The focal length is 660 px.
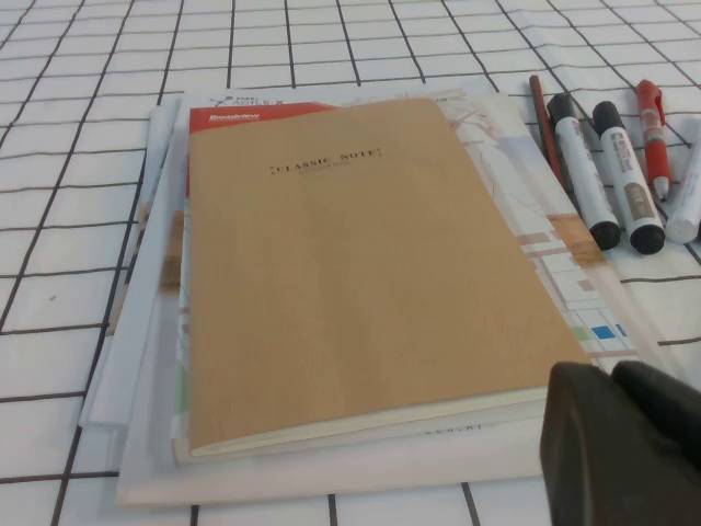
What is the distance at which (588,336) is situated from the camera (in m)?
0.259

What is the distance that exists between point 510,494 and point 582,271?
105 mm

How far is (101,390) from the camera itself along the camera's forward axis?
0.861ft

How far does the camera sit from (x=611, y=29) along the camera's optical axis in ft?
1.817

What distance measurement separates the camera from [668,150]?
0.408m

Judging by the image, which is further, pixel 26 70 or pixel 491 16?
pixel 491 16

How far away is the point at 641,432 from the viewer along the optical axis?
8.8 cm

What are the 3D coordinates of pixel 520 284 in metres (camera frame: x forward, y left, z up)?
(0.268, -0.071, -0.005)

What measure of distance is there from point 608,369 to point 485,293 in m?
0.052

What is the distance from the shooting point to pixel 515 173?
350 millimetres

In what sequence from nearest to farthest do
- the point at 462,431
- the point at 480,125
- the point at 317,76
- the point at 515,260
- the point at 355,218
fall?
1. the point at 462,431
2. the point at 515,260
3. the point at 355,218
4. the point at 480,125
5. the point at 317,76

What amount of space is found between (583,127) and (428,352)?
0.847ft

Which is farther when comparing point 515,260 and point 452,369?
point 515,260

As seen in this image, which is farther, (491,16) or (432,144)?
(491,16)

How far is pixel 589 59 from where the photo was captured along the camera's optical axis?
1.672 feet

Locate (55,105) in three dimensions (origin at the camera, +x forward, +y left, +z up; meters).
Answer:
(0.471, 0.203, 0.117)

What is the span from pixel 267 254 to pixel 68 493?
11.9cm

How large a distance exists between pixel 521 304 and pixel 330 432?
0.301 feet

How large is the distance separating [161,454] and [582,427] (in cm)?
18.4

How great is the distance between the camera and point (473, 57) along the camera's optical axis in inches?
20.35

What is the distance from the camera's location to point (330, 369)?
0.236 meters

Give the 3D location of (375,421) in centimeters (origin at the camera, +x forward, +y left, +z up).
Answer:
(22.3, -1.1, -5.0)

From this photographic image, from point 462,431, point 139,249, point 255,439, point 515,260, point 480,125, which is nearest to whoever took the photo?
point 255,439
